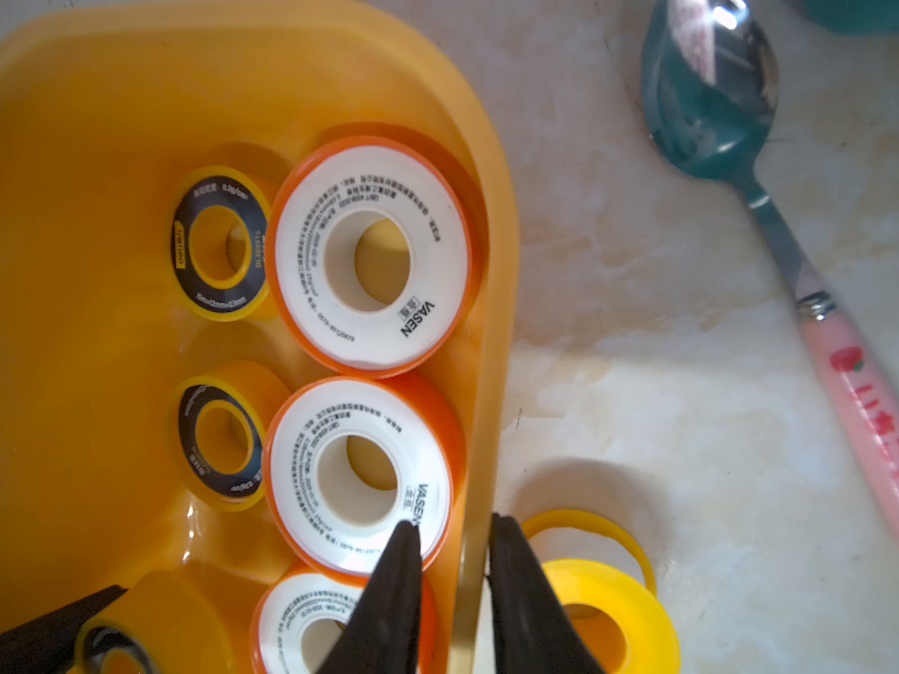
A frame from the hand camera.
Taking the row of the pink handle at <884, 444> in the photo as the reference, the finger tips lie below it.
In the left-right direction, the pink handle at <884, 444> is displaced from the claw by 124 mm right.
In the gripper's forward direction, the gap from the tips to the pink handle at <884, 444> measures 23 mm.
